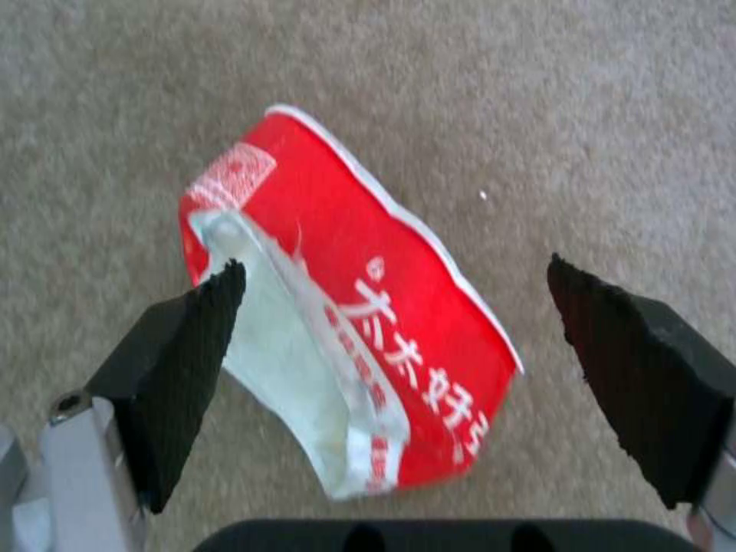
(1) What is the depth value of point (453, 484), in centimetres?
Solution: 17.9 centimetres
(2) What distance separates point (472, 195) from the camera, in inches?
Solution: 8.5 inches
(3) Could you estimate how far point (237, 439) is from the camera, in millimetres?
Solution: 169 millimetres
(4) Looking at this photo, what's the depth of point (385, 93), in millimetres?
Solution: 222 millimetres
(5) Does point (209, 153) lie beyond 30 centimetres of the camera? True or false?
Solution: false
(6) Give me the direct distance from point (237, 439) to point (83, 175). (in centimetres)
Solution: 12.5 centimetres
